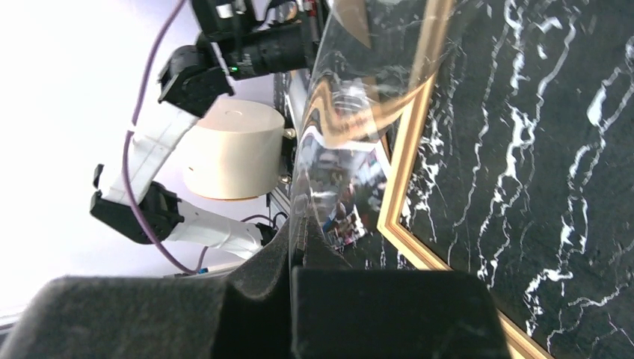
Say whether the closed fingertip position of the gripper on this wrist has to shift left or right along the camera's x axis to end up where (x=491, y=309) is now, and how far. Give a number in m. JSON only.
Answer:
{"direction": "right", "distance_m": 0.025}

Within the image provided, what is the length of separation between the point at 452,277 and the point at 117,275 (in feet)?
3.61

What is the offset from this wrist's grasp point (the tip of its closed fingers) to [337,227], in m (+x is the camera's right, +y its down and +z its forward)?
(0.046, 0.068, 0.472)

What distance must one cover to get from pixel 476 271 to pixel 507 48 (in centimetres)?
22.5

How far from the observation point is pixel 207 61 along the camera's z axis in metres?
0.40

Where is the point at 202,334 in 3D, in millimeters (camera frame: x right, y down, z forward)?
(-11, 14, 30)

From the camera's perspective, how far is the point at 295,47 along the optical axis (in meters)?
0.40

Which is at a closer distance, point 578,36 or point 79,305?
point 79,305

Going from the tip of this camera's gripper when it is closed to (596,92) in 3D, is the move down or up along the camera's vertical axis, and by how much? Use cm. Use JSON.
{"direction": "up", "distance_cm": 8.4}

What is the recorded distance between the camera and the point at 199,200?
3.106ft

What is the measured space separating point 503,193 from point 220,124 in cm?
57.2

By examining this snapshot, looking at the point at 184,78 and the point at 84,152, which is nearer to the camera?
the point at 184,78

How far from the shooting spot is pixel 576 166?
0.25m

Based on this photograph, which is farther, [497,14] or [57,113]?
[57,113]

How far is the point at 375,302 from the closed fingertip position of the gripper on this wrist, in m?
0.12

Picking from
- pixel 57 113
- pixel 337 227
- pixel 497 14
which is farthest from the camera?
pixel 57 113

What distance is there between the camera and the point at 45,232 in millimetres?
811

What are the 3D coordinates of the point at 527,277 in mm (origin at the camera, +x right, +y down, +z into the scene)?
(194, 88, 297)

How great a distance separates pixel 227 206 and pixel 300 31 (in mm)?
701

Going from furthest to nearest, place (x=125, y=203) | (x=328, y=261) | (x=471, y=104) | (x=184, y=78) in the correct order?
(x=125, y=203) → (x=184, y=78) → (x=471, y=104) → (x=328, y=261)

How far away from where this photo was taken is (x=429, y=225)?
1.330 feet

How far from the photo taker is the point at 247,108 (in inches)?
31.93

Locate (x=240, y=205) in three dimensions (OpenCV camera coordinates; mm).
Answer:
(-240, 70, 1011)

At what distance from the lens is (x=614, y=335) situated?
0.792 feet

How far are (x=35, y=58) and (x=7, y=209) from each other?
36.2cm

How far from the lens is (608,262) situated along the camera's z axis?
0.24 m

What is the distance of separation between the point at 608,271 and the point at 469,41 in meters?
0.23
